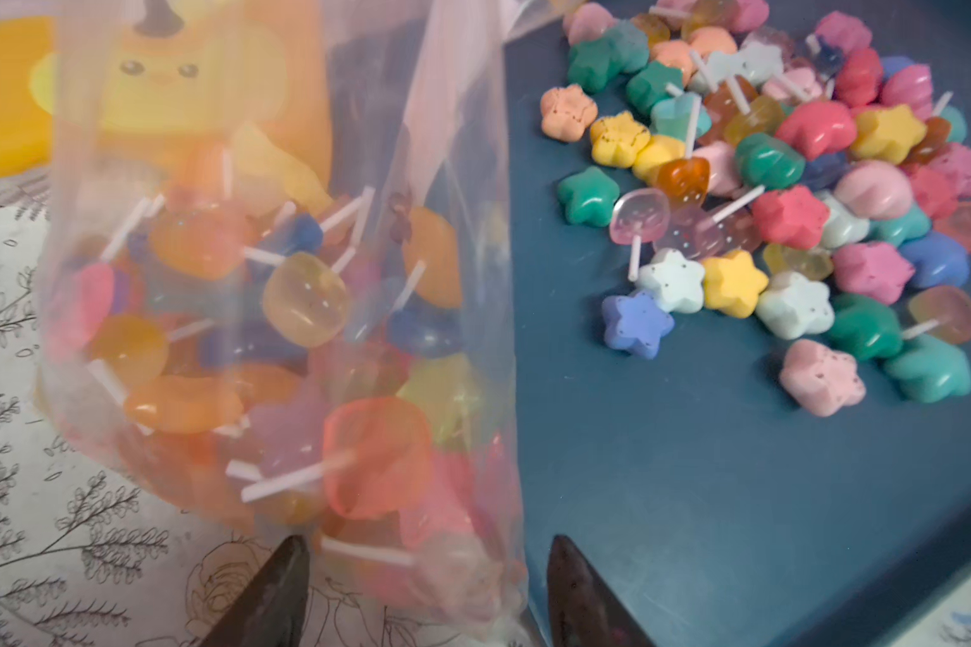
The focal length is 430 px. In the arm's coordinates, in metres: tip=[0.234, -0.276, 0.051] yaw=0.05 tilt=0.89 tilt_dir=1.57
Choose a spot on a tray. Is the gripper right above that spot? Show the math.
Tray: at (694, 510)
Spot straight below the gripper: (425, 540)
Error right in the image ~ 0.086 m
Error up in the image ~ 0.008 m
Image right, in the arm's axes = (cos(yaw), sin(yaw)) = (cos(0.05), sin(0.05)) = (0.999, 0.050)
Image up, in the arm's axes = (-sin(yaw), cos(yaw)) = (-0.050, 0.999)
Move = error right * image right + error up * image up = 0.086 * (0.999, 0.050) + 0.008 * (-0.050, 0.999) = (0.086, 0.012) m
Goal = tip + move = (0.234, -0.276) + (0.086, 0.012) = (0.320, -0.264) m
Length of the move = sqrt(0.086**2 + 0.012**2) = 0.087 m
Lined up (within 0.02 m)? 0.087 >= 0.02, so no
